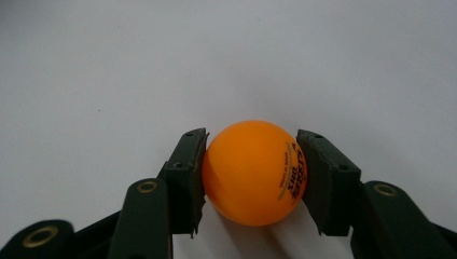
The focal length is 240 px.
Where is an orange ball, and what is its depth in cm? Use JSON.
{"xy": [254, 172], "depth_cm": 6.2}
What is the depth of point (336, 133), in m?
0.126
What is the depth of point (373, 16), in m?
0.168
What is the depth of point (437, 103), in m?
0.131
